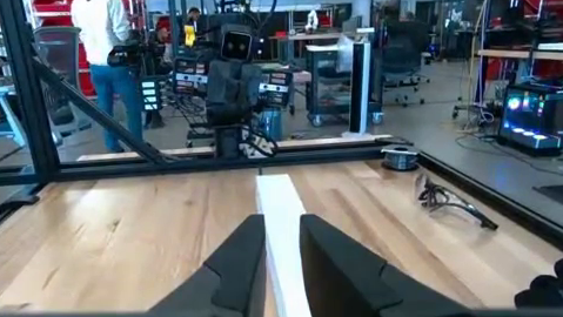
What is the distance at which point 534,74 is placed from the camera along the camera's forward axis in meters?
3.102

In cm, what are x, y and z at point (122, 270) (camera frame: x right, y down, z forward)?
(-17.1, 12.1, 39.3)

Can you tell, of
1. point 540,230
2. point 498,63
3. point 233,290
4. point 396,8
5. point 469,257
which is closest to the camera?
point 233,290

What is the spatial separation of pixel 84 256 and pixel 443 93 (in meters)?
4.187

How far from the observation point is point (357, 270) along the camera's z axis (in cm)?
7.4

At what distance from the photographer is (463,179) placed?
601 mm

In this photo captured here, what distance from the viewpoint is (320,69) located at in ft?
10.815

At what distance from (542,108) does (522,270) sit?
115.28 inches

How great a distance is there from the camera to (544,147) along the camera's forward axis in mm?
2858

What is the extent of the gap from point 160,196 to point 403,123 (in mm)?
3389

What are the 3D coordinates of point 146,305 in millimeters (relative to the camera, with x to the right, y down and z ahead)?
(-125, 137, 339)

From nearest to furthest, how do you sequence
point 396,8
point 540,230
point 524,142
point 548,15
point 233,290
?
point 233,290 → point 540,230 → point 548,15 → point 524,142 → point 396,8

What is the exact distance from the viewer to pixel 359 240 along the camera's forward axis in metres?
0.456

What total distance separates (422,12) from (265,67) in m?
4.031

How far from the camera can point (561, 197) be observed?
2224 mm

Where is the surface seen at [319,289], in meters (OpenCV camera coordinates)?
(0.008, 0.029, 0.086)

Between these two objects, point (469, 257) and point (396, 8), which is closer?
point (469, 257)

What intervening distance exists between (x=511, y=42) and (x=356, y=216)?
267.5cm

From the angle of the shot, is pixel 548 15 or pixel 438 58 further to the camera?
pixel 438 58

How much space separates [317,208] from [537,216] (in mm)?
263

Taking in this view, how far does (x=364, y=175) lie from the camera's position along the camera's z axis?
66.2cm

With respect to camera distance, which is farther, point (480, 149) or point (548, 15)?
point (480, 149)

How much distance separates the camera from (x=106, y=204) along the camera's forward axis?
0.556 meters
